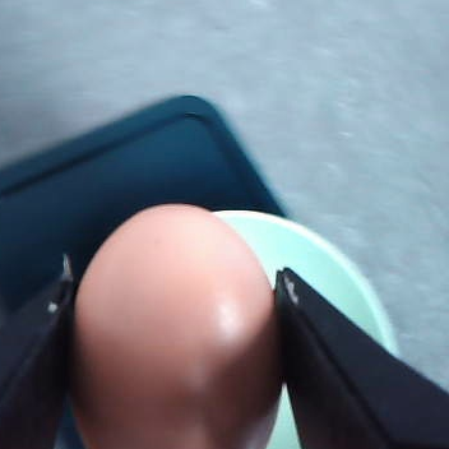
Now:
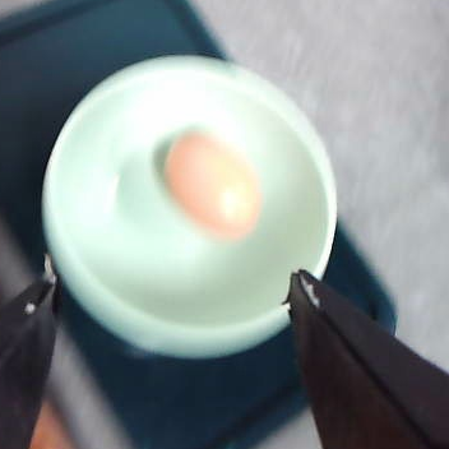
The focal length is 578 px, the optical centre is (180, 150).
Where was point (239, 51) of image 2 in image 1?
[281, 181]
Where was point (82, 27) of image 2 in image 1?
[124, 158]
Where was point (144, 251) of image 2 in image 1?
hidden
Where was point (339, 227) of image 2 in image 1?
hidden
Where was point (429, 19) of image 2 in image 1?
out of view
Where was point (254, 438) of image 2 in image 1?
out of view
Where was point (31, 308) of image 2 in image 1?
on the gripper
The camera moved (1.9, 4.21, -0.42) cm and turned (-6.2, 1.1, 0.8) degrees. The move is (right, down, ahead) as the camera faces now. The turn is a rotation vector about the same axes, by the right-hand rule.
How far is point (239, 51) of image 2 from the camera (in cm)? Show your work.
In image 1: (281, 181)
Lens distortion: small
Corrected for the turn = (281, 181) rotated by (6.2, -1.1, -0.8) degrees = (270, 117)
Shift in y = 117 − 51 = 66 px
Pixels from centre = 117 − 150 = -33 px
Depth = (focal length × move down − pixels from centre × move ahead) / shift = (578 × 4.21 − (-33) × (-0.42)) / 66 = (2433.38 − 13.86) / 66 = 2419.52 / 66 = 36.7 cm
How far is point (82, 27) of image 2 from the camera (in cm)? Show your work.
In image 1: (124, 158)
Lens distortion: small
Corrected for the turn = (124, 158) rotated by (6.2, -1.1, -0.8) degrees = (112, 96)
Shift in y = 96 − 27 = 69 px
Pixels from centre = 96 − 150 = -54 px
Depth = (focal length × move down − pixels from centre × move ahead) / shift = (578 × 4.21 − (-54) × (-0.42)) / 69 = (2433.38 − 22.68) / 69 = 2410.7 / 69 = 34.9 cm
